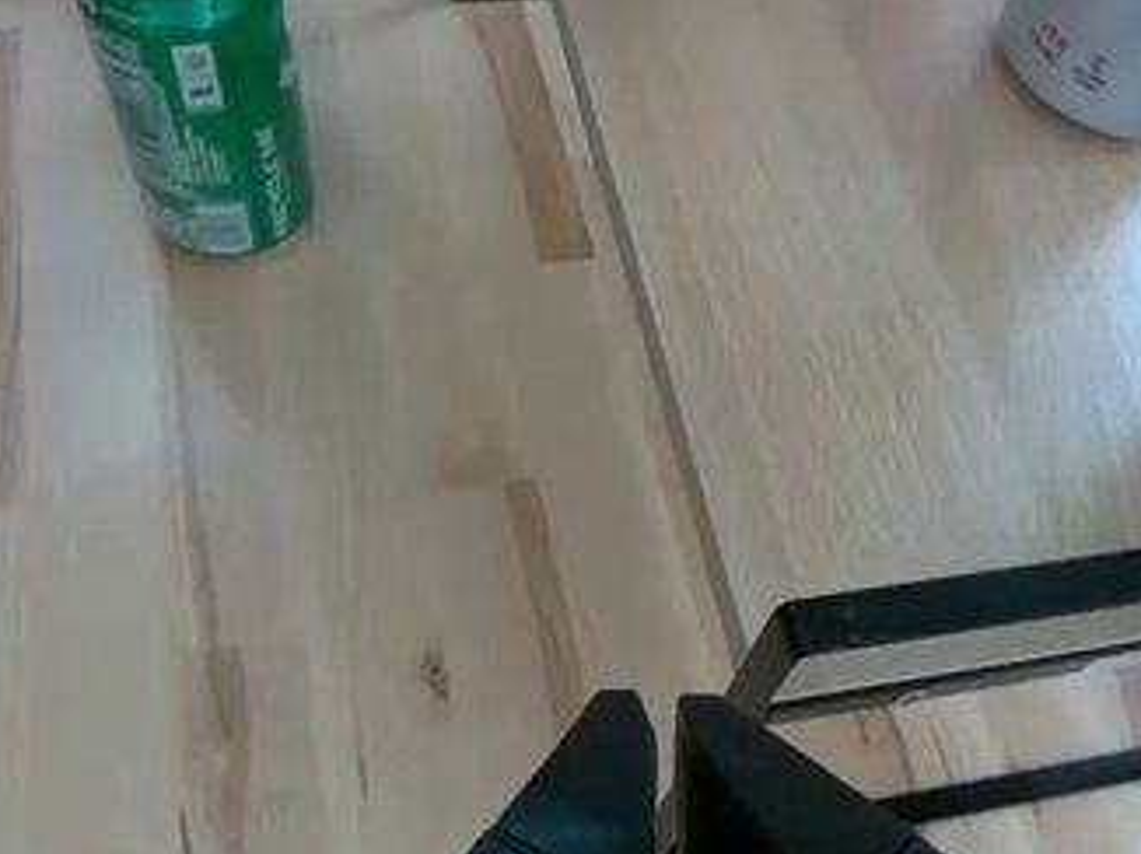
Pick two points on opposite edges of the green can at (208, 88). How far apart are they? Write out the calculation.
Actual size ≈ 6.0 cm
Edge pixels: (113, 103), (296, 76)
Apparent size = √((296 - 113)² + (103 - 76)²) = 185 px
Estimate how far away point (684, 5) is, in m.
0.32
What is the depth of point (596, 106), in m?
0.30
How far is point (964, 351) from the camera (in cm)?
27.0
